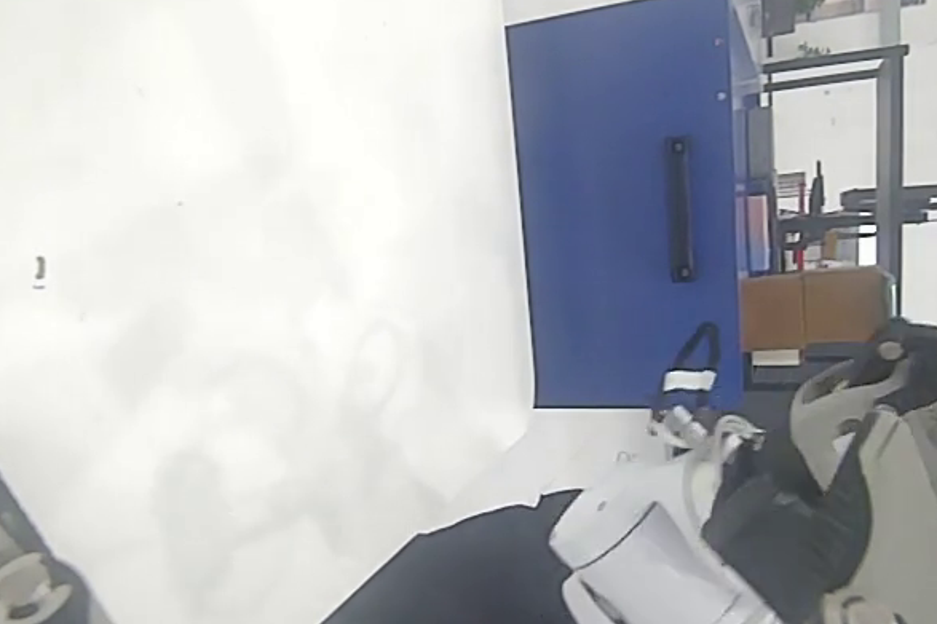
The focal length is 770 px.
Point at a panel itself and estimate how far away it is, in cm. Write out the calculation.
Location: (615, 83)
Opposite edges: (617, 5), (642, 403)
Apparent size = √((642 - 617)² + (403 - 5)²) = 399 px
Actual size ≈ 38.4 cm
Distance = focal length · actual size / apparent size = 770 · 38.4 / 399 = 74.1 cm
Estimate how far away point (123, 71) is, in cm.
30.3
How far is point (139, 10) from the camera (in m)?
0.311
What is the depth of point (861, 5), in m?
6.196
